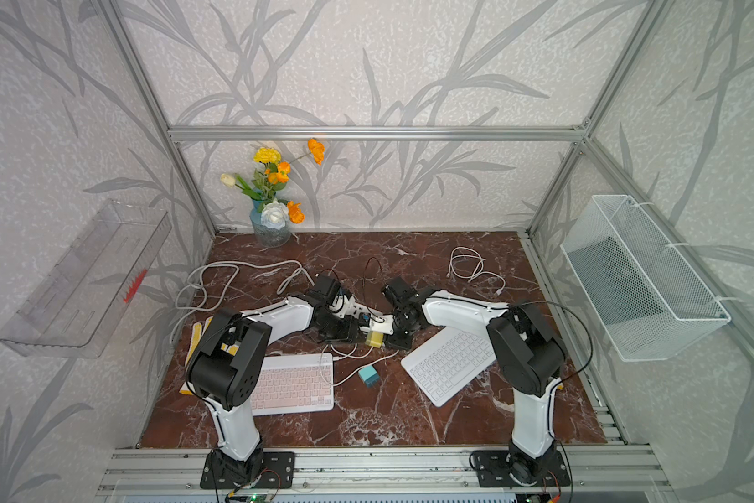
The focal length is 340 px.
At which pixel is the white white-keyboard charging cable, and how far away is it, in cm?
(464, 263), 114.2 cm
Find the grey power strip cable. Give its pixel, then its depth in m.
(269, 260), 1.149 m
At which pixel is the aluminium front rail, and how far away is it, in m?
(124, 472), 0.761 m
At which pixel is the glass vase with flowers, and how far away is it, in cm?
(271, 216), 89.9 cm
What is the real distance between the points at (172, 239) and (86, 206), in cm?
32.5
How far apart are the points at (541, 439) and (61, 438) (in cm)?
90.9
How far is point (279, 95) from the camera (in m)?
0.901
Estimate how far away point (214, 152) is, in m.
1.029
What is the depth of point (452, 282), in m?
1.091
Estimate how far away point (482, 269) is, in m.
1.093
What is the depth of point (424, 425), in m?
0.813
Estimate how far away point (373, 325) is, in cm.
86.6
